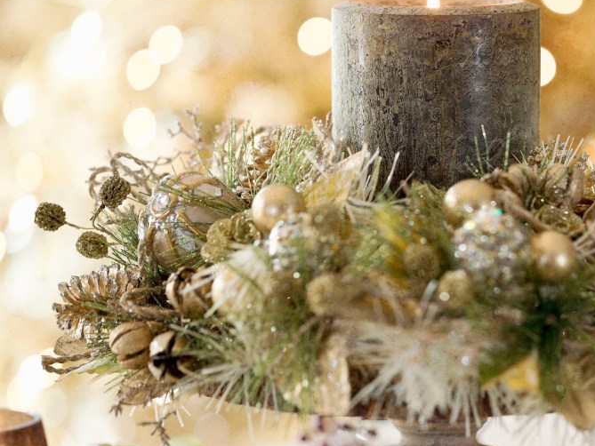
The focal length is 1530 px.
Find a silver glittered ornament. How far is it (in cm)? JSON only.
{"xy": [183, 217], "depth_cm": 75.4}
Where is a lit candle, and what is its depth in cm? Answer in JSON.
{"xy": [436, 81], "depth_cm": 77.4}
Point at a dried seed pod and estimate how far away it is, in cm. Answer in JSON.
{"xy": [133, 342], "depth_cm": 70.6}
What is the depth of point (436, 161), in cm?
78.8
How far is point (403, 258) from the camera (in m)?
0.667
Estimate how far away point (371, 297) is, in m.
0.654
